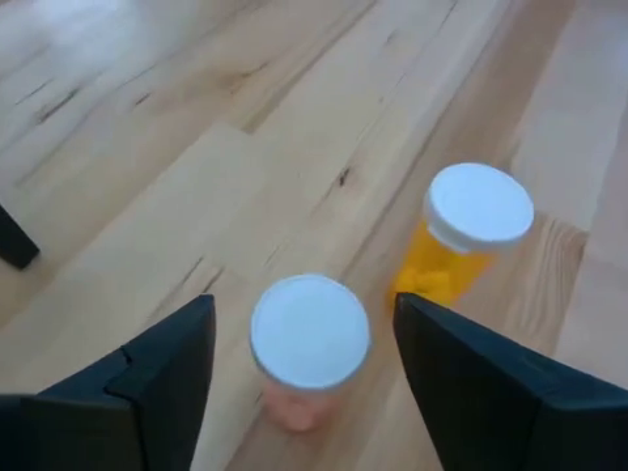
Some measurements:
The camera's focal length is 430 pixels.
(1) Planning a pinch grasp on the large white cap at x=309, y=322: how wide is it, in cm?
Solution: 2.5 cm, roughly.
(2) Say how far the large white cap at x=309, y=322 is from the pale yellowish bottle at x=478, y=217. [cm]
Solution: It comes to 5.3 cm.
